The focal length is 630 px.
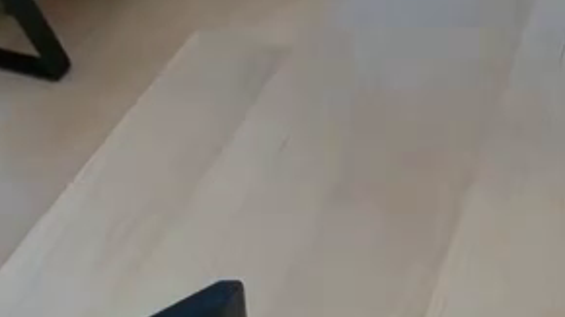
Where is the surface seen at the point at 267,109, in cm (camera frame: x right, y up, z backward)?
(-0.5, 1.9, -25.5)

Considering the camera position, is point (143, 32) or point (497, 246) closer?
point (497, 246)

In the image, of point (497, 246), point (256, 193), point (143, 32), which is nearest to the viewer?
point (497, 246)

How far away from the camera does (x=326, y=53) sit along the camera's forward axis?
10.68 inches

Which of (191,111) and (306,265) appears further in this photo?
(191,111)

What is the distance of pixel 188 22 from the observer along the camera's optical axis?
301 mm

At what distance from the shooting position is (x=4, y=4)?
25.9 cm

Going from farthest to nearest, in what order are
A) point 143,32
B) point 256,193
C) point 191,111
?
1. point 143,32
2. point 191,111
3. point 256,193

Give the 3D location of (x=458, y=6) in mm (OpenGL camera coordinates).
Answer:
(79, 68, -277)

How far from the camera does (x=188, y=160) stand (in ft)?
0.80

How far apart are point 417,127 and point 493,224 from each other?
51 millimetres

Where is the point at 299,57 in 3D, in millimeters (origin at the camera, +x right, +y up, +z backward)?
(8, 42, -272)

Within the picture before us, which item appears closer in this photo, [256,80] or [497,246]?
[497,246]

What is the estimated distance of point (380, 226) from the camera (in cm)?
20.9

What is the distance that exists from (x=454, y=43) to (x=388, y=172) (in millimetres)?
74

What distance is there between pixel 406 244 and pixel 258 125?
0.260 feet

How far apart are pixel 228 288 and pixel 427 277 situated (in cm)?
10.7

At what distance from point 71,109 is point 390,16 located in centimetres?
13.9

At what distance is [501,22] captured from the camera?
0.27 metres

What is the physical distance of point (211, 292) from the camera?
0.329 feet

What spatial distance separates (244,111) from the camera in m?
0.26

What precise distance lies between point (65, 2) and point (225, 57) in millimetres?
96

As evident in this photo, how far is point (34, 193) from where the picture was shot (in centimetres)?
24.8
